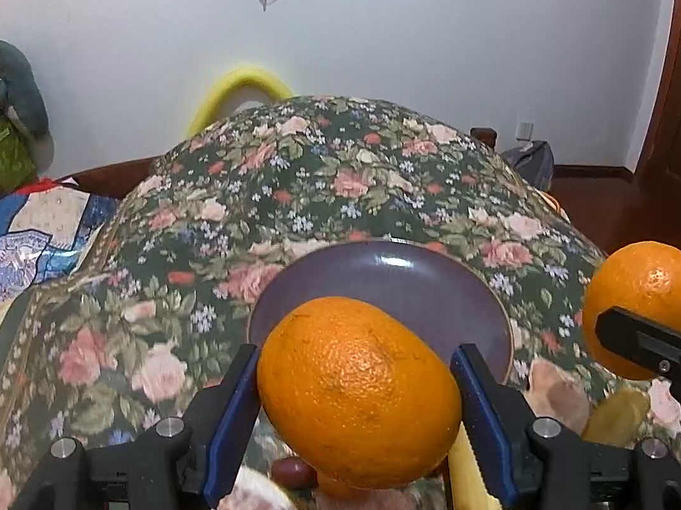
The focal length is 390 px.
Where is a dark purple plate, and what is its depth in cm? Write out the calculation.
Pixel: (413, 283)
Opposite edges: (268, 285), (507, 319)
Size in the image = sqrt((507 - 268)^2 + (319 - 285)^2) = 241 px
Actual size: about 19.4 cm
Depth = focal length * actual size / size in the image = 390 * 19.4 / 241 = 31.4 cm
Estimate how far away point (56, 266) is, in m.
0.612
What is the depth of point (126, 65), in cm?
115.3
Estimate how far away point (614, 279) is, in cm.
14.3
